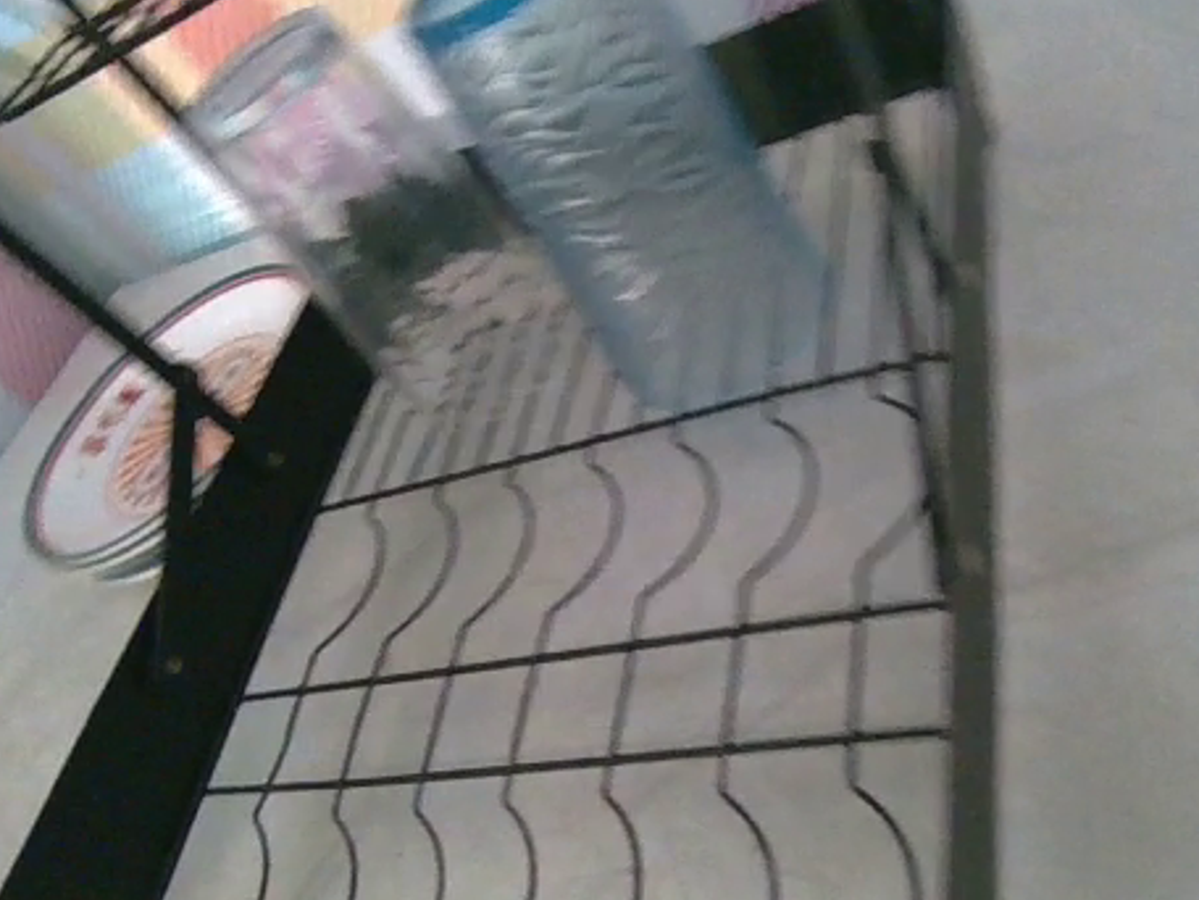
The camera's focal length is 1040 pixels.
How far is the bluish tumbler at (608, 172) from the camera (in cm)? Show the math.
Actual span ~ 7.0 cm
Opposite edges: (528, 222), (727, 98)
Apparent span = sqrt((727 - 528)**2 + (222 - 98)**2) = 234 px
Depth = focal length * actual span / apparent span = 1040 * 7.0 / 234 = 31.1 cm
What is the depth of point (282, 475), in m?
0.42
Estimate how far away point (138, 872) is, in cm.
35.1
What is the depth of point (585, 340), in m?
0.42
